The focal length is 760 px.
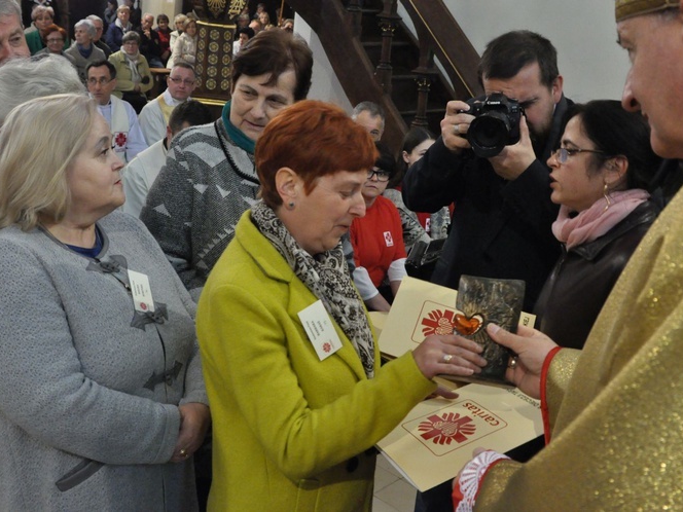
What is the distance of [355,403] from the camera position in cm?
154

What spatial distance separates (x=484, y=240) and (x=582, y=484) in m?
1.67

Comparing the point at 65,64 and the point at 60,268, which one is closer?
the point at 60,268

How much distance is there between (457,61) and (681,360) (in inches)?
199

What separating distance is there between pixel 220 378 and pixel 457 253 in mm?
1164

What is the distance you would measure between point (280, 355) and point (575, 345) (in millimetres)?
895

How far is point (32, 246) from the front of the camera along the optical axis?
167cm

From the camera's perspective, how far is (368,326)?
184 cm

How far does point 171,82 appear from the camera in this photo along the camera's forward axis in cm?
689

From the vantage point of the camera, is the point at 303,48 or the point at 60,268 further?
the point at 303,48

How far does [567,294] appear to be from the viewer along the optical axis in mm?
2052

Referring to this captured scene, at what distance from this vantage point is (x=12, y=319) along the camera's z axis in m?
1.59

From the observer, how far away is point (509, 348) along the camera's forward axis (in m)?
1.58

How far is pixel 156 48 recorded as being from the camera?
1326 centimetres

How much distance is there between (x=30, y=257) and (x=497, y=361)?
1.02 meters

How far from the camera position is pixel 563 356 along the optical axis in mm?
1568

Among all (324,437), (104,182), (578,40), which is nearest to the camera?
(324,437)

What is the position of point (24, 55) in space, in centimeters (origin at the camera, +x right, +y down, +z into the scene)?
(-124, -79, 294)

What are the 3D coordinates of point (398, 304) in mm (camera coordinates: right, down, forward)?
(145, 125, 1940)

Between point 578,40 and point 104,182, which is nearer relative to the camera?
point 104,182

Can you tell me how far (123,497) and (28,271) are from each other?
0.58 m

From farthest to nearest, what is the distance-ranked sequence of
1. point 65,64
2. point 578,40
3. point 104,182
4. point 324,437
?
1. point 578,40
2. point 65,64
3. point 104,182
4. point 324,437

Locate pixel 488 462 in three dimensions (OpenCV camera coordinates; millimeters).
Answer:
(220, 310, 1145)
